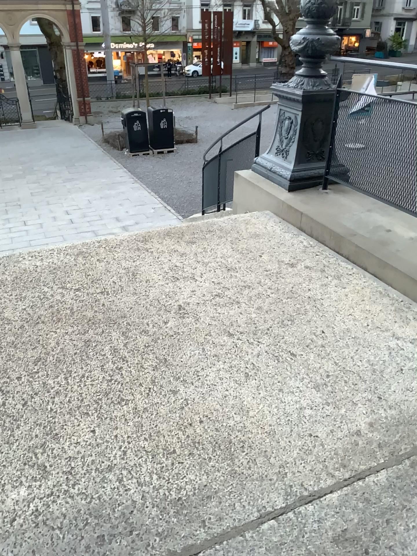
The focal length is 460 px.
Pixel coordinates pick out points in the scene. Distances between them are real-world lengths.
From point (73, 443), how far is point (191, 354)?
691mm

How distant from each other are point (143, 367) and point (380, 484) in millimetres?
1093

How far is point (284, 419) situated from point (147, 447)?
55 cm

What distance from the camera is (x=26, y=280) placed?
2.88 m

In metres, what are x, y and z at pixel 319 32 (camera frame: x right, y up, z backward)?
(0.87, 1.86, -3.58)

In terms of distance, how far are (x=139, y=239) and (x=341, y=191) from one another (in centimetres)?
173

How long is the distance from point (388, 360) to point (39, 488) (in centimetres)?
158

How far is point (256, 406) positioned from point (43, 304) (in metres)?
1.40

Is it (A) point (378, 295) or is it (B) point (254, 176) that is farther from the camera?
(B) point (254, 176)

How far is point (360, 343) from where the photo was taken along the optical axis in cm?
229

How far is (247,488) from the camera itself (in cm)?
158

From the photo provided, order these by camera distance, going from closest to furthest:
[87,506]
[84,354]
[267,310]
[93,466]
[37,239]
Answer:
[87,506]
[93,466]
[84,354]
[267,310]
[37,239]

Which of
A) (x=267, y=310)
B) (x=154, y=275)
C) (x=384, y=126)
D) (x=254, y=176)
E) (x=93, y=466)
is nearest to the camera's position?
(x=93, y=466)

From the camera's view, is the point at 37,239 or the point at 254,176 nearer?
the point at 37,239

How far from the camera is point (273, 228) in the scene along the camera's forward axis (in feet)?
11.8

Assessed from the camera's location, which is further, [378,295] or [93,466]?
[378,295]

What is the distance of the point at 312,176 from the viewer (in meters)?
3.95

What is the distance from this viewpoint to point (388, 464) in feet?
5.43

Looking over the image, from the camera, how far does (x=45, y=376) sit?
6.87 ft

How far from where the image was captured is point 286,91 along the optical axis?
12.5ft

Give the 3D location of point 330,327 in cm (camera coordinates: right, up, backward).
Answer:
(64, -29, -242)

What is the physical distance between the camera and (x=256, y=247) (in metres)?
3.30

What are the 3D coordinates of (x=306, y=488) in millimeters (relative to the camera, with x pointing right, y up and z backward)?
(336, -739, -1570)
